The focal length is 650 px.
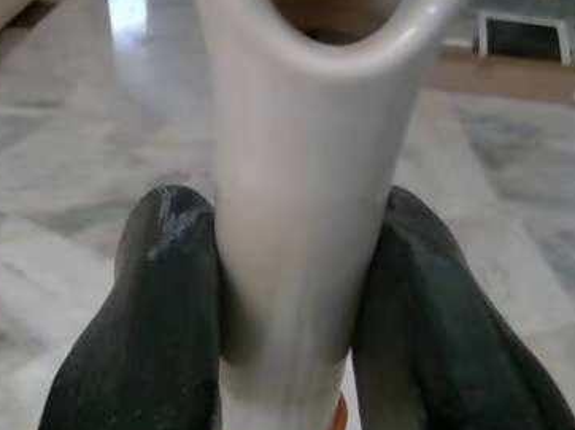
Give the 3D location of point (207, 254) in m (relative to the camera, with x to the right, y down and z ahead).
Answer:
(-0.010, 0.005, 0.081)

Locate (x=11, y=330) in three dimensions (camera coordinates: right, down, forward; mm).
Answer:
(-420, 177, 965)

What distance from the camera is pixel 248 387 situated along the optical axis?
0.096 meters

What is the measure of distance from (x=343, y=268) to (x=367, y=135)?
20 mm

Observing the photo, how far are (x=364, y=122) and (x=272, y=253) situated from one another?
2.0 centimetres

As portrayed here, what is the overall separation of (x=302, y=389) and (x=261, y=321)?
0.055ft

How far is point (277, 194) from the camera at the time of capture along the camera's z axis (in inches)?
2.80

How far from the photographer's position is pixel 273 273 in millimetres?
79

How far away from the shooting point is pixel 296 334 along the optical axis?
3.40 inches

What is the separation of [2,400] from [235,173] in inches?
36.73

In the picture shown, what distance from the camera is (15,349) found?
938mm

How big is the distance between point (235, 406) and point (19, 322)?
38.38 inches

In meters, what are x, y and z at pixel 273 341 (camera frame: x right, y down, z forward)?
(-0.002, 0.017, 0.087)

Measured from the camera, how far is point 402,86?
2.58 inches

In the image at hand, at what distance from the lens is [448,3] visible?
0.064 meters

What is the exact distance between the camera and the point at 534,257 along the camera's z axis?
1.187 m

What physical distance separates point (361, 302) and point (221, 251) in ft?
0.070

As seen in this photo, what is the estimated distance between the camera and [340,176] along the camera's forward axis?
0.069 meters
